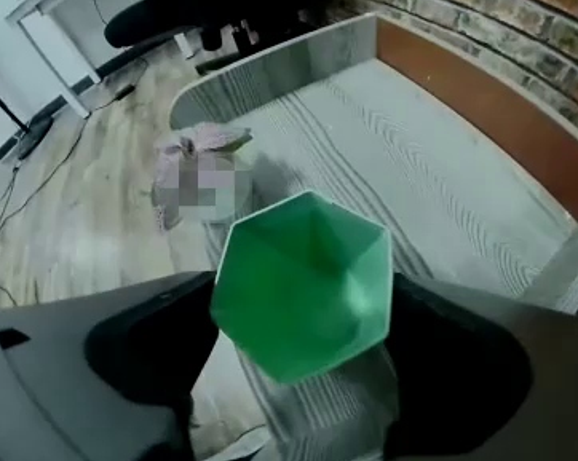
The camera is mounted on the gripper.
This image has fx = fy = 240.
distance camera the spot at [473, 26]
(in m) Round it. 0.28 m
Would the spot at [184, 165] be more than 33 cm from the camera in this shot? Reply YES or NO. NO
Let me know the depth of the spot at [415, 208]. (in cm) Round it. 18 cm
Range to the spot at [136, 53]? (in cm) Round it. 134 cm
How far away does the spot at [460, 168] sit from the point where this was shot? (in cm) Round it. 18 cm
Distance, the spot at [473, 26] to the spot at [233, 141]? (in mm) 516 mm
